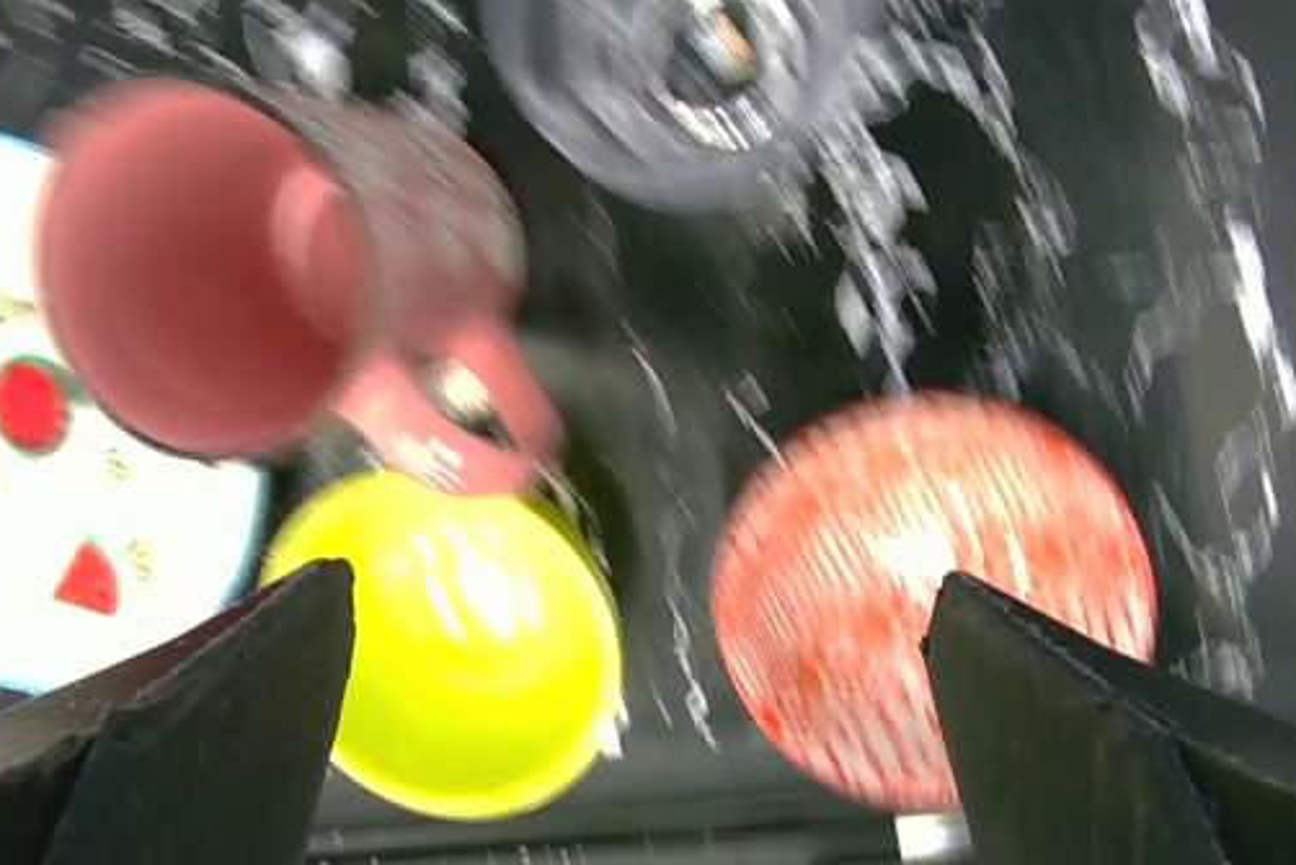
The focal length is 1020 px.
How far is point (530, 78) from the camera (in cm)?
31.5
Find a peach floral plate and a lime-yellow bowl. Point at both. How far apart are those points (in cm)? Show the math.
Peach floral plate: at (886, 497), depth: about 30.8 cm
Lime-yellow bowl: at (486, 651), depth: about 35.1 cm
Gap in the image plane: about 14.0 cm
Depth gap = 35.1 - 30.8 = 4.3 cm
Straight-line distance = sqrt(gap in the image plane^2 + depth gap^2) = sqrt(14.0^2 + 4.3^2) = 14.6 cm
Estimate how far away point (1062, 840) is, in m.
0.101
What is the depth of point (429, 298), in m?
0.244
